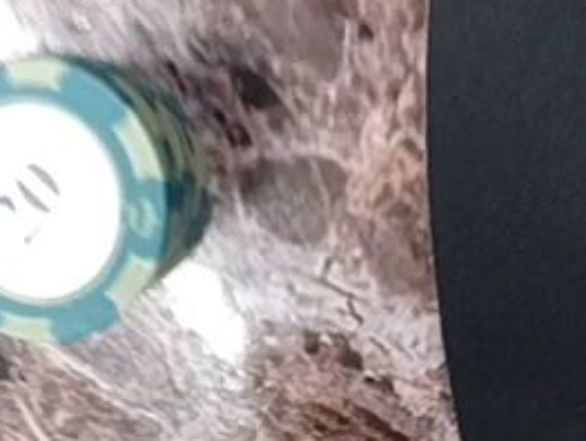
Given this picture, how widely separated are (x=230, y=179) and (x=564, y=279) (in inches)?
2.26

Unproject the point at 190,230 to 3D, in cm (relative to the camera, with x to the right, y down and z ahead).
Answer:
(-1.5, 0.1, 11.5)

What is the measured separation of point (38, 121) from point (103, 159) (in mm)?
10

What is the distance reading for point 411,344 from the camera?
127mm

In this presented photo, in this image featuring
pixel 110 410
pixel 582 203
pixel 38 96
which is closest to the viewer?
pixel 38 96

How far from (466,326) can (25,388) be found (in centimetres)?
8.3

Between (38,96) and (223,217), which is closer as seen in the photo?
(38,96)

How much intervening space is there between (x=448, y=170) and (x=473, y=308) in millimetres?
23

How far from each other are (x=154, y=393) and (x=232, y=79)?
0.190 feet

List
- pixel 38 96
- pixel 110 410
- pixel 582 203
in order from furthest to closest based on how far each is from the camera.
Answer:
pixel 110 410 → pixel 582 203 → pixel 38 96

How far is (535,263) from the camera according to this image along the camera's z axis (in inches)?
4.72

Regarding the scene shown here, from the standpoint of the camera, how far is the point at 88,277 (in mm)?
99

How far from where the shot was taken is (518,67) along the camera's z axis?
11.4 cm

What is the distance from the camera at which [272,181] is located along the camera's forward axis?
0.125 m

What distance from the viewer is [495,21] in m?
0.113

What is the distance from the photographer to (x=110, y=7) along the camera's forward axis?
0.123m

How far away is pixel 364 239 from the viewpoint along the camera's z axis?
125 mm

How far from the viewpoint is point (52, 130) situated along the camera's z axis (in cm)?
9.6

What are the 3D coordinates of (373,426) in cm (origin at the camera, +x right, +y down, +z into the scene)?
(1.4, 3.6, 13.1)

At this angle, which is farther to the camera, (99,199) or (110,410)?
(110,410)

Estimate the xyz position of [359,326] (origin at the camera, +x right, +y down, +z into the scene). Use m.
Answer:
(0.011, 0.018, 0.128)

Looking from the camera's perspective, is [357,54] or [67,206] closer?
[67,206]

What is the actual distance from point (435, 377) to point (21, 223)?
7.3cm
